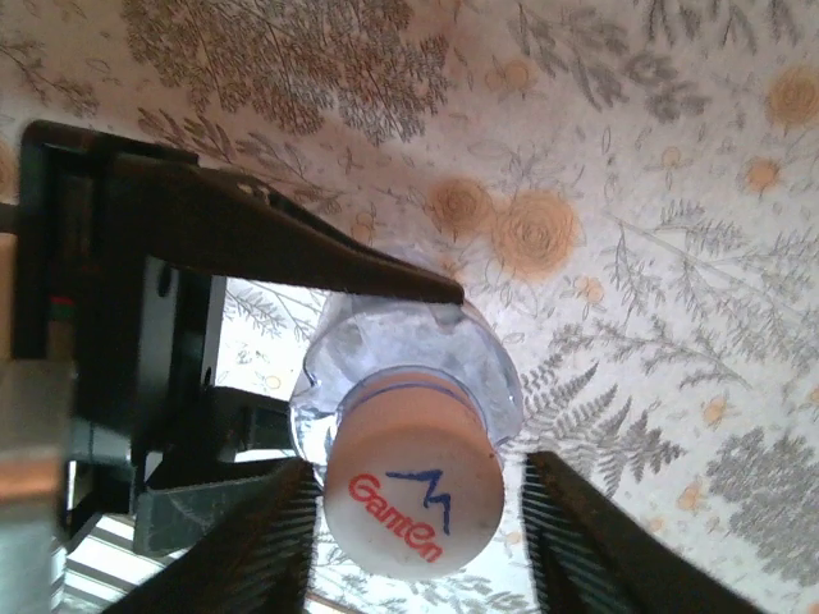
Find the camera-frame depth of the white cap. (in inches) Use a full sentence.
From the lens, the white cap is about 3.3 in away.
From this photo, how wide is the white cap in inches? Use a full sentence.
The white cap is roughly 1.2 in across.
